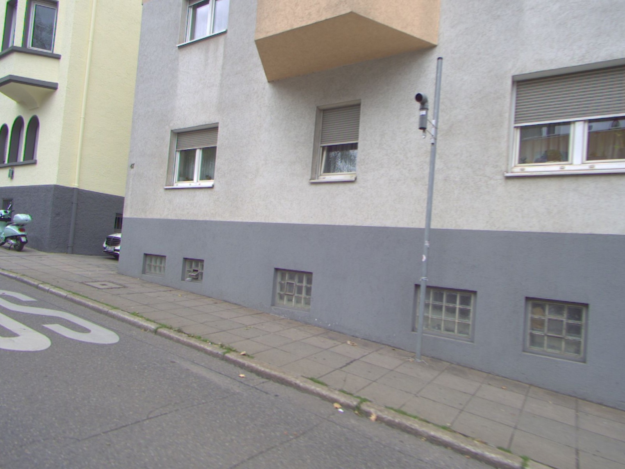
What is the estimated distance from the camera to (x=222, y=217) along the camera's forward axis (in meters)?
8.32

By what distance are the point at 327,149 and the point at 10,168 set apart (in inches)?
551

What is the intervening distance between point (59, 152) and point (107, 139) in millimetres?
1626

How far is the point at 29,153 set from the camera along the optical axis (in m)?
14.3

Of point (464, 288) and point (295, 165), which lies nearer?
point (464, 288)

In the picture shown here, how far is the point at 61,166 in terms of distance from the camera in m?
13.1

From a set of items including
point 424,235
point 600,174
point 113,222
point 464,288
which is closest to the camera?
point 600,174

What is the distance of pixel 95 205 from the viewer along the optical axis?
13.9 m

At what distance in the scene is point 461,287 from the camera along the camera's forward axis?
211 inches

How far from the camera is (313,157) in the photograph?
279 inches

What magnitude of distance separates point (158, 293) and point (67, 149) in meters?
7.76

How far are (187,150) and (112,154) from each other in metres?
6.58

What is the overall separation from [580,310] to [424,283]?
195 centimetres

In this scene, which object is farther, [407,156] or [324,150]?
[324,150]

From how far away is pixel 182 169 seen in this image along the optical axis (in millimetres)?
9832

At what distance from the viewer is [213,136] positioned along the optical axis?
8.91m

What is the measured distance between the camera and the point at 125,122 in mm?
14762

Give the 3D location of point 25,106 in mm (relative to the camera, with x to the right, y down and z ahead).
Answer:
(-10314, -4420, 14816)

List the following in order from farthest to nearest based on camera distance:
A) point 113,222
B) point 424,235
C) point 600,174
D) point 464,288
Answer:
point 113,222, point 424,235, point 464,288, point 600,174

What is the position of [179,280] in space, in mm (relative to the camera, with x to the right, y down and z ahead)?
(-2980, 1002, 8910)

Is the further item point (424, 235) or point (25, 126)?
point (25, 126)

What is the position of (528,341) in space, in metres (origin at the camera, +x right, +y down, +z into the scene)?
(2.86, 1.36, 4.87)

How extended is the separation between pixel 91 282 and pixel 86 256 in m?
5.65
